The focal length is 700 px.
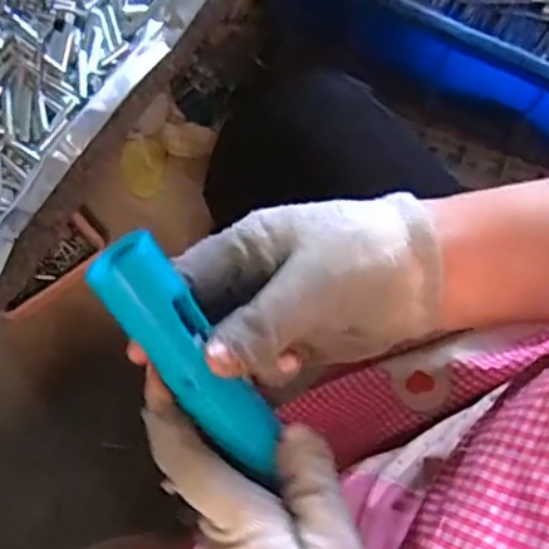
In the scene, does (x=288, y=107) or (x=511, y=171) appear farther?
(x=511, y=171)

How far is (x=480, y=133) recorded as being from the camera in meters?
0.784

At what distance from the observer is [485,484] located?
0.279 meters

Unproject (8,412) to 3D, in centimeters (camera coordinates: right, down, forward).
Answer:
(-34.2, 17.8, 84.7)

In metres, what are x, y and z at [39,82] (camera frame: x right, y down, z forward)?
(-0.112, -0.090, 0.331)

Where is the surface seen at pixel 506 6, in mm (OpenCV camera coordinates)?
(239, -277, 826)

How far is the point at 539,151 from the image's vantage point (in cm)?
77.2

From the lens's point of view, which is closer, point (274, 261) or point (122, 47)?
point (274, 261)

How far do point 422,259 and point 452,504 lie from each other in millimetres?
98

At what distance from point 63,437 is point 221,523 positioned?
26.13 inches

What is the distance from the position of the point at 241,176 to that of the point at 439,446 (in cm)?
29.6

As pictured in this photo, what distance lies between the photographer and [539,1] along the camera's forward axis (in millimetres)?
822

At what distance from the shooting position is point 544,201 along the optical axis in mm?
322

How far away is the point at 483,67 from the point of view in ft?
2.266

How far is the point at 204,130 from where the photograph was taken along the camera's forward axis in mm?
1043

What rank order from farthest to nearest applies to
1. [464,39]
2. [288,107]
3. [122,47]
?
[464,39] → [288,107] → [122,47]

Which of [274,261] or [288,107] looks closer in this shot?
[274,261]

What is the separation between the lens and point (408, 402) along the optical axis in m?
0.489

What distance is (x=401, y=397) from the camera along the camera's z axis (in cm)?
48.9

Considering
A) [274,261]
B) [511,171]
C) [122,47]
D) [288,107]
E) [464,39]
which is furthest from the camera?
[511,171]

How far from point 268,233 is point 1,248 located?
113 millimetres

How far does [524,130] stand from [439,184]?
23.1 cm

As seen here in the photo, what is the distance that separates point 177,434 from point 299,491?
0.178ft
